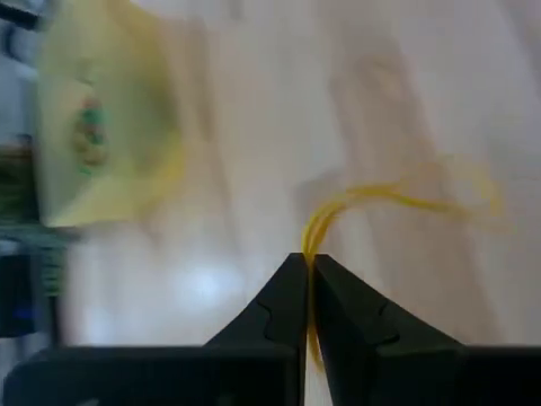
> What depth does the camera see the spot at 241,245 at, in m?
0.245 m
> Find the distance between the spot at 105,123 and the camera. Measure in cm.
24.9 cm
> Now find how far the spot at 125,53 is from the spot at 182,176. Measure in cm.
10.7 cm
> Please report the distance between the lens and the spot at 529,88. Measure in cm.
14.1 cm
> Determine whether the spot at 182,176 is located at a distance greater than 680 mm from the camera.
Nope
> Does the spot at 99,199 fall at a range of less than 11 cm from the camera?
Nope
